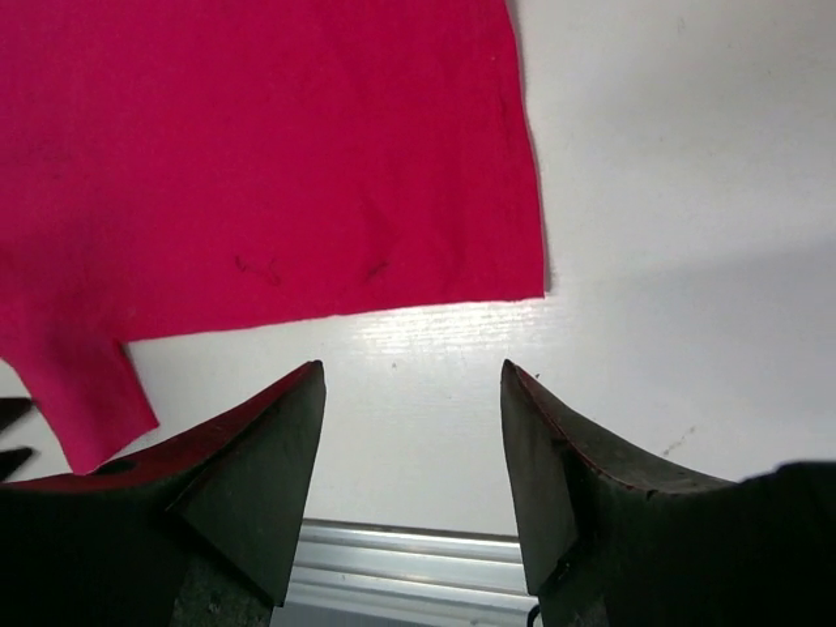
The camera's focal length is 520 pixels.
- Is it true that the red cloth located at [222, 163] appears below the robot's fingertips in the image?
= no
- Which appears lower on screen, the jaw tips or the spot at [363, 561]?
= the spot at [363, 561]
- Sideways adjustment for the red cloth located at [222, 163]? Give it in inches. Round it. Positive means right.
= -6
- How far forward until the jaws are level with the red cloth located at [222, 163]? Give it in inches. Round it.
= 9
